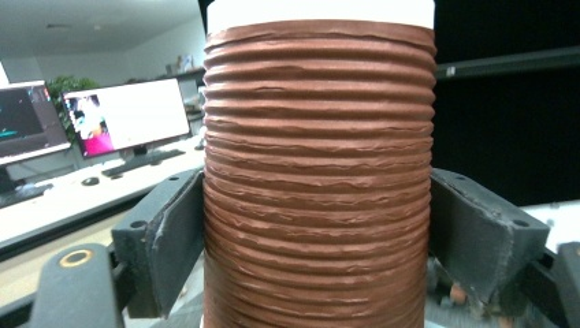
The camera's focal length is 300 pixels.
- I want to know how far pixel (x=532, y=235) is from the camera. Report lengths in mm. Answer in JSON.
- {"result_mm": 61}
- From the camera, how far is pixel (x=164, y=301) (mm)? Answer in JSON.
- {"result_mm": 71}
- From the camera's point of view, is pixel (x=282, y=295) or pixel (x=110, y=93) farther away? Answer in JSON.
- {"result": "pixel (x=110, y=93)"}
